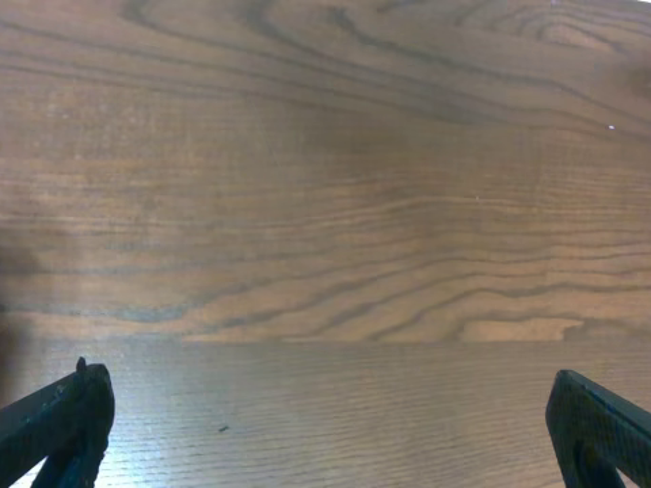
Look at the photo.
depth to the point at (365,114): 379 millimetres
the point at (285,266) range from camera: 347 millimetres
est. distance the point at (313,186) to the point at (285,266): 70 millimetres
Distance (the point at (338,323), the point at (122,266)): 168 millimetres
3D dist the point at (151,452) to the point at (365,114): 311 millimetres
